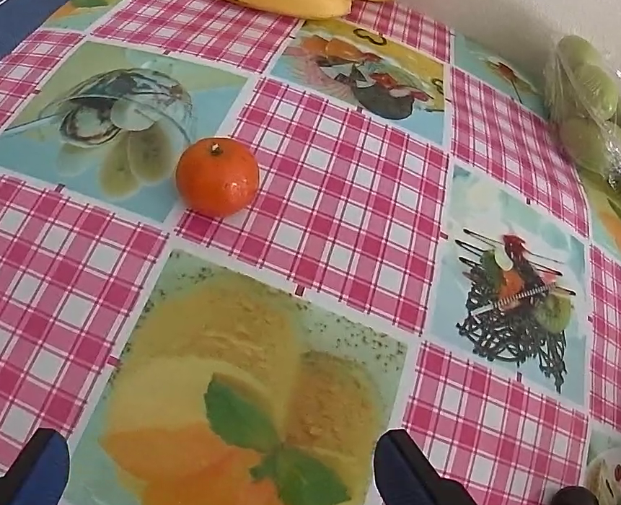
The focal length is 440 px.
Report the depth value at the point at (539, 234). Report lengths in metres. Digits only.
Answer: 0.259
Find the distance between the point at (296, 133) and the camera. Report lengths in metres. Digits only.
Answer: 0.240
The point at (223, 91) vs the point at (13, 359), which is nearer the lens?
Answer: point at (13, 359)
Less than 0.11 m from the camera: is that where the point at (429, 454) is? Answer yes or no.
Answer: No
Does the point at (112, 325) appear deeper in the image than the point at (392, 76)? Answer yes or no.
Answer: No
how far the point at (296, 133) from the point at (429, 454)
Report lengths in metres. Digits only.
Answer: 0.175
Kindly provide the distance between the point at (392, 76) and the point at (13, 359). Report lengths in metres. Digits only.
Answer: 0.289
